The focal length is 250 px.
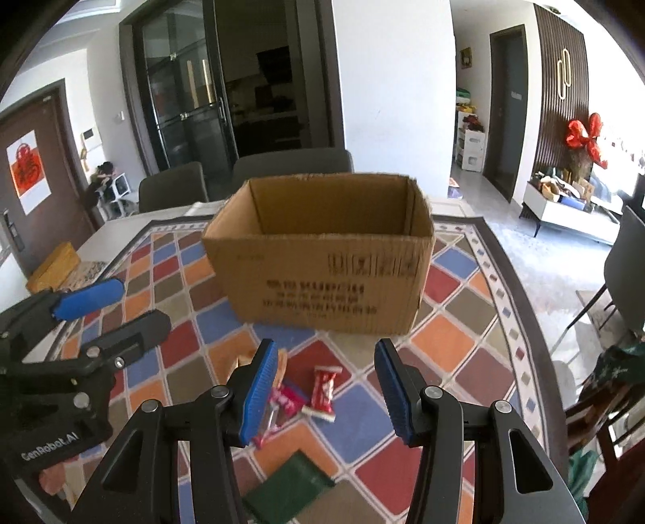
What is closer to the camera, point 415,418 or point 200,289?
point 415,418

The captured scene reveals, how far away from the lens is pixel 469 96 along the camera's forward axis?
250.2cm

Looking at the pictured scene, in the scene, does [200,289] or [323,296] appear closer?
[323,296]

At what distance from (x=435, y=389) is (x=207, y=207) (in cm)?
75.7

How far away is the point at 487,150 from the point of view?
243.8cm

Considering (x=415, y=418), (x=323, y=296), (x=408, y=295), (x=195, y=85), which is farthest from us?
(x=195, y=85)

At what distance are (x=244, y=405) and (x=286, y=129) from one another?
343.6 cm

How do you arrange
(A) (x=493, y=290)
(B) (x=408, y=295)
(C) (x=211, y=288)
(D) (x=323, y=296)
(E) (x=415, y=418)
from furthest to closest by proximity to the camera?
1. (C) (x=211, y=288)
2. (A) (x=493, y=290)
3. (D) (x=323, y=296)
4. (B) (x=408, y=295)
5. (E) (x=415, y=418)

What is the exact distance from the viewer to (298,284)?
0.254 metres

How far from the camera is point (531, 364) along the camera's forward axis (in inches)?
9.02

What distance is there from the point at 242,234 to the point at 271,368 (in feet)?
0.836

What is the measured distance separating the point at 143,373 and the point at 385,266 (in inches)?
14.12

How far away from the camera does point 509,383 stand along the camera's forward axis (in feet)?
0.725

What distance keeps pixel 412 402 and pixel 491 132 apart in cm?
357.8

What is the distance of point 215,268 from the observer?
0.258 metres

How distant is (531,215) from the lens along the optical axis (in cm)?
164.6

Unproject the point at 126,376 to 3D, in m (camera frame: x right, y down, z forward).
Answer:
(-0.306, 0.151, 0.266)

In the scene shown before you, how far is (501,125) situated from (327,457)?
3.646m

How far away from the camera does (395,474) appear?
17.6 cm

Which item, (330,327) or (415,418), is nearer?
(415,418)

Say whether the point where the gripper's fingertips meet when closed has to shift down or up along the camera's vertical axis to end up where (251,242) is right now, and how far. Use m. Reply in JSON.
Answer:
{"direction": "up", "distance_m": 0.069}

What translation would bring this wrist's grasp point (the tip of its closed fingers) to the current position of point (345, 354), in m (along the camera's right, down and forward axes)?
(0.021, 0.055, 0.158)

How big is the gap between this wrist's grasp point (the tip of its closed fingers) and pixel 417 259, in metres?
0.121

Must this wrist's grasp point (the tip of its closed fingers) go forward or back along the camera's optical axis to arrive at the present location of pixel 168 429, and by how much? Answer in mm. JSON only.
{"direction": "back", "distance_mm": 70}

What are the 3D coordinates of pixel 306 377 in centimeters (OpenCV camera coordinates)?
(-2.3, 11.4, 26.9)

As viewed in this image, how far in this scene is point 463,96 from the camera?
8.266 feet

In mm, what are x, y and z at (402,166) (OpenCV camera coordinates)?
(419, -614, 1227)
